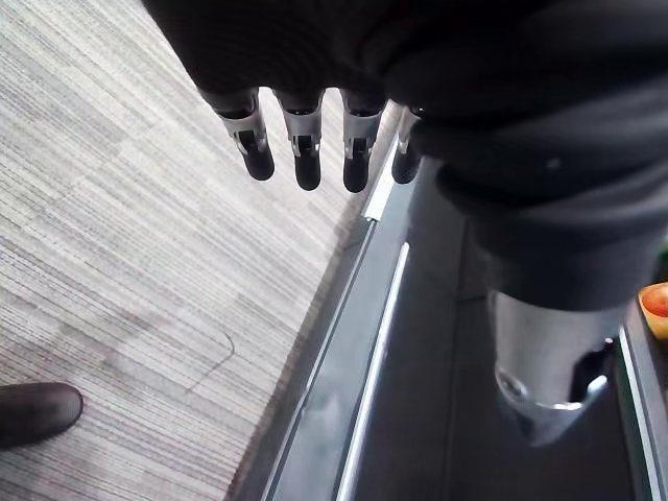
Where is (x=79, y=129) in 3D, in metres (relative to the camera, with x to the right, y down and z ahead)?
(-0.436, -0.214, 0.523)

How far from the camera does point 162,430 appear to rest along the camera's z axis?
46.4 centimetres

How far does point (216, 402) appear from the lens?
51.9 centimetres

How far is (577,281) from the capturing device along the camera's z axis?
0.065 m

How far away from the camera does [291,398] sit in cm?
51.3

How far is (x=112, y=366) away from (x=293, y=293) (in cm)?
32.6

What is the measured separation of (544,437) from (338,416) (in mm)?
441

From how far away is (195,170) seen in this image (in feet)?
2.051

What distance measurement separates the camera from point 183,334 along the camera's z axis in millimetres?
522

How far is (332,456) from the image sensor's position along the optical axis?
0.464 m

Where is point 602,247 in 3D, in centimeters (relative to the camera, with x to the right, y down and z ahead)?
(4.9, -0.2, 6.0)

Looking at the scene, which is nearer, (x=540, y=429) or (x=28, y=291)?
(x=540, y=429)

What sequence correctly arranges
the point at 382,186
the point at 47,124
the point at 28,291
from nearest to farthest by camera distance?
the point at 28,291, the point at 47,124, the point at 382,186

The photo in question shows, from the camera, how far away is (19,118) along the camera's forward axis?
0.476 metres

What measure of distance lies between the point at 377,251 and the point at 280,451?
389 mm

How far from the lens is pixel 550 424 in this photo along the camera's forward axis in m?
0.092

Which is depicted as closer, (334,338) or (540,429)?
(540,429)

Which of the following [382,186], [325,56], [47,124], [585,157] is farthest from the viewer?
[382,186]

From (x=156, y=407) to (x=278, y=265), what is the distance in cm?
32.0

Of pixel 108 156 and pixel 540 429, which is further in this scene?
pixel 108 156

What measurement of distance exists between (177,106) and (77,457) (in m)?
0.613

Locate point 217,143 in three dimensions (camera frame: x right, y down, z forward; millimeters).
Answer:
(-266, -246, 672)

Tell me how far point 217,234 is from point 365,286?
303 mm
